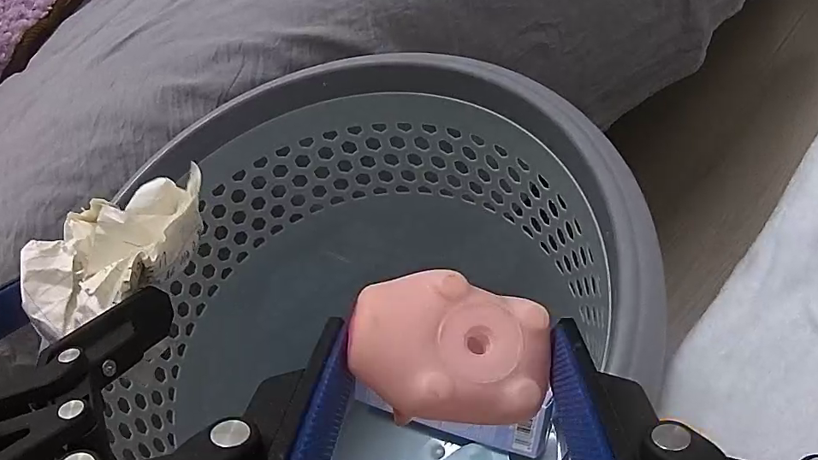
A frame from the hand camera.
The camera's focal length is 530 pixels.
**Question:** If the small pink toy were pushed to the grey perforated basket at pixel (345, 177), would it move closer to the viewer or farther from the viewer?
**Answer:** farther

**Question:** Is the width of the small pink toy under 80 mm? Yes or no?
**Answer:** yes

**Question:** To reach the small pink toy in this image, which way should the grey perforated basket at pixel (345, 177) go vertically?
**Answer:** down

